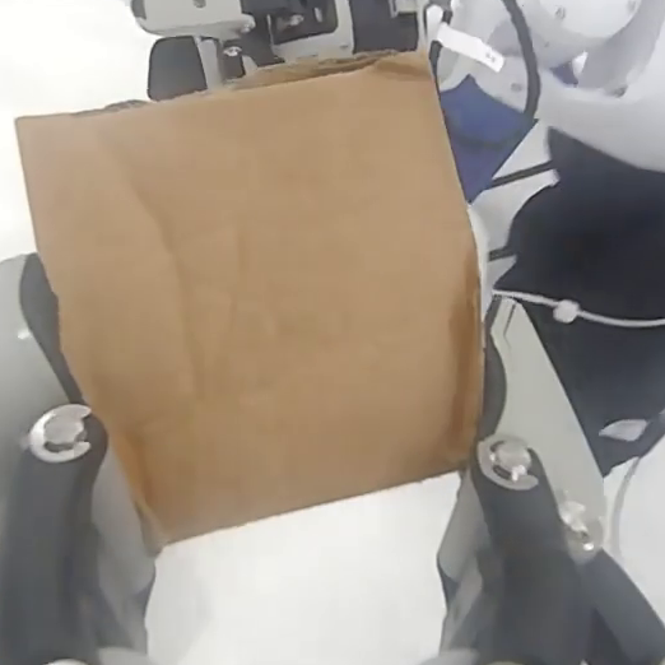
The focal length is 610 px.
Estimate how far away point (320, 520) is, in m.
0.335
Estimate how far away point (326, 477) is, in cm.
11.7
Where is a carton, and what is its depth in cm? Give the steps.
Location: (249, 303)
Opposite edges: (217, 91), (320, 504)
Apparent span = √((320 − 217)² + (504 − 91)²) = 426 px
Actual span ≈ 8.1 cm
Depth = focal length × actual span / apparent span = 610 × 8.1 / 426 = 11.6 cm
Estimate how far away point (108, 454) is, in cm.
9.3
